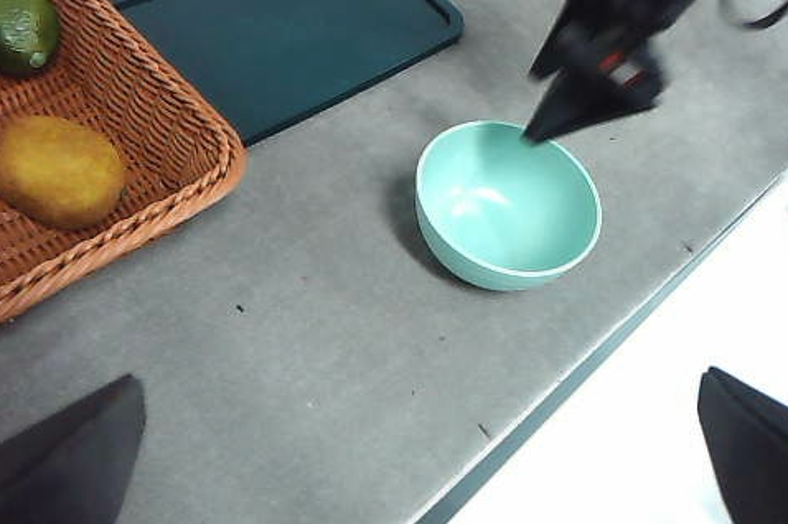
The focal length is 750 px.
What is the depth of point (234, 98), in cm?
52.7
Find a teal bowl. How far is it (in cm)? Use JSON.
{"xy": [508, 201], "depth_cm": 53.1}
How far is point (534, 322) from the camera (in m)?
0.481
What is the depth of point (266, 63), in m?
0.553
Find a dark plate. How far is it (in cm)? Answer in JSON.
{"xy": [289, 23], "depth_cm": 58.3}
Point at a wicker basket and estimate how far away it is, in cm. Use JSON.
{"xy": [165, 96], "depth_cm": 44.4}
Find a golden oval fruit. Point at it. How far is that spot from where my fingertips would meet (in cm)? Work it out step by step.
Where the fingertips would meet: pixel (430, 391), depth: about 12.3 cm
Golden oval fruit: pixel (55, 168), depth: about 40.2 cm
Forward = object depth - fingertip depth = 40.2 - 12.3 = 27.9 cm
Right of the fingertips: about -19.8 cm
Down from the fingertips: about -5.3 cm
Total distance = sqrt(forward^2 + right^2 + down^2) = sqrt(27.9^2 + (-19.8)^2 + (-5.3)^2) = 34.6 cm
